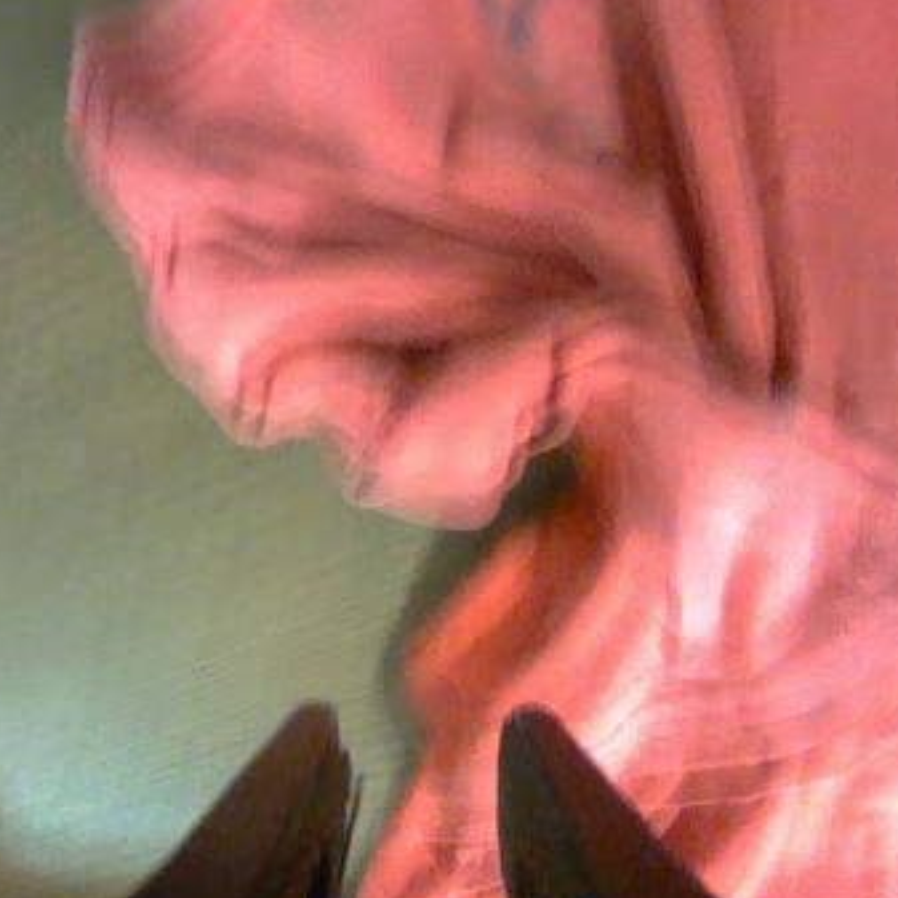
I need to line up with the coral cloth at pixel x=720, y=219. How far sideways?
Right 6.8 centimetres
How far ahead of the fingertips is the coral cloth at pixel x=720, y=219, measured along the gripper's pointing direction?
Approximately 12.7 centimetres
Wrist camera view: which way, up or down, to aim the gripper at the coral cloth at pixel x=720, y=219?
Up
